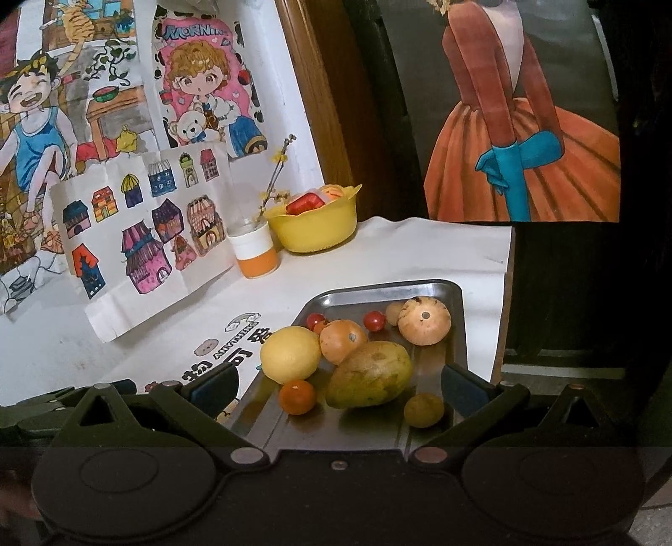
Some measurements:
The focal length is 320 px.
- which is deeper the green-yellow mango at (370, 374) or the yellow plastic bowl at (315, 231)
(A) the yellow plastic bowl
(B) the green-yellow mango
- (A) the yellow plastic bowl
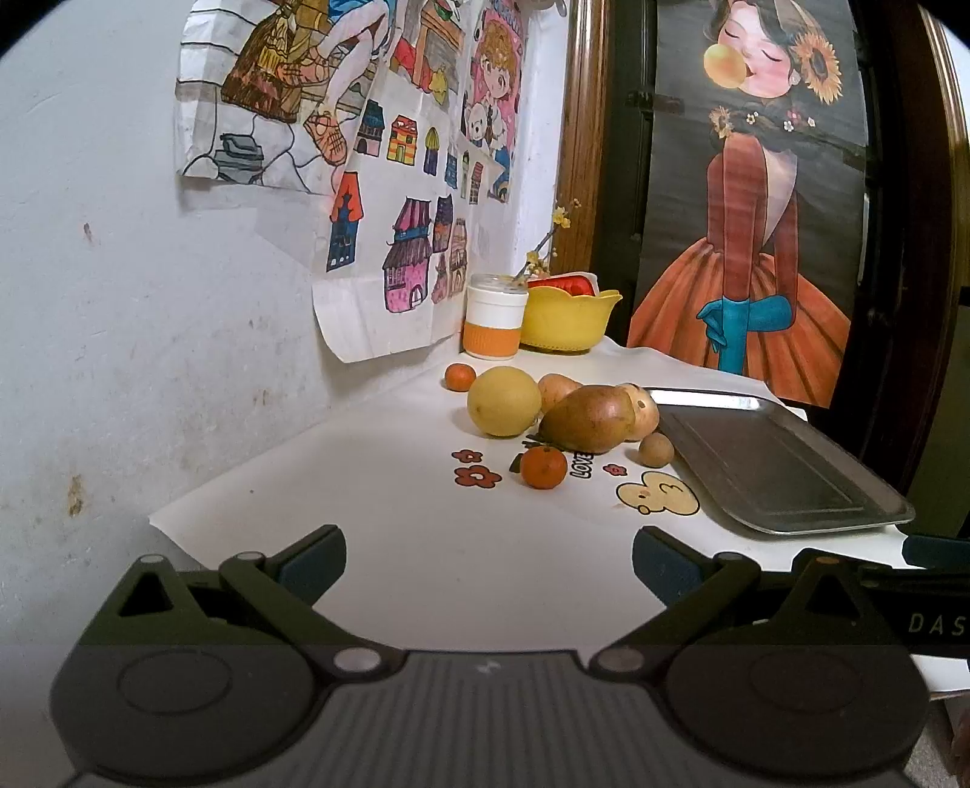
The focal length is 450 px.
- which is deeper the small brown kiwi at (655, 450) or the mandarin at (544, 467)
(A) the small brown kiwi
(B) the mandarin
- (A) the small brown kiwi
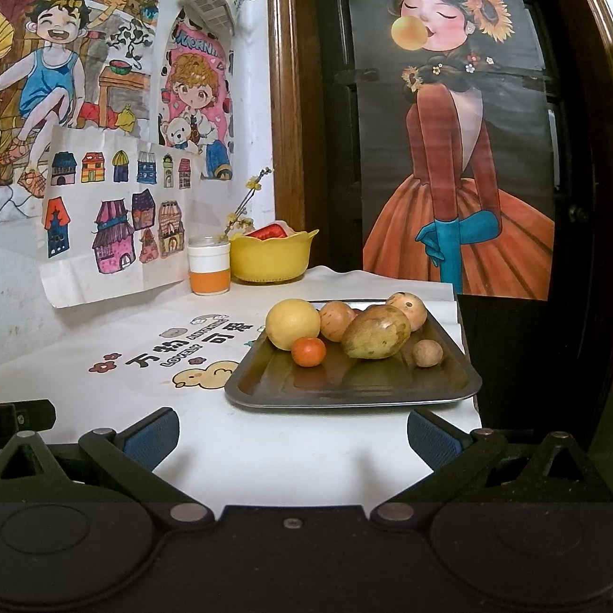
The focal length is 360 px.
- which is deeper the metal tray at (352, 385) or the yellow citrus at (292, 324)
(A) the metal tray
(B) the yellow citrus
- (B) the yellow citrus
